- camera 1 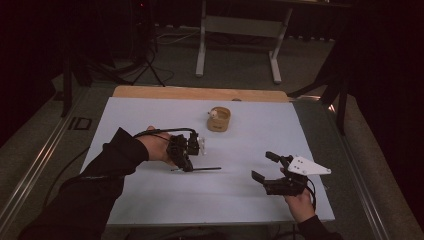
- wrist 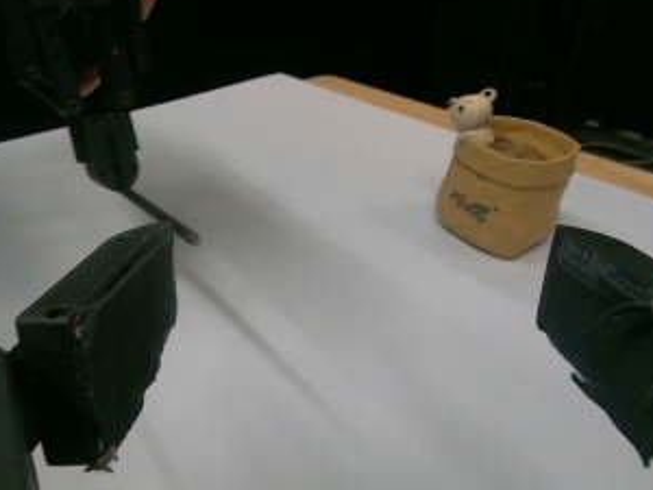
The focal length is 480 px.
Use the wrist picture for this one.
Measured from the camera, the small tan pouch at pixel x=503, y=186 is thirty centimetres away.
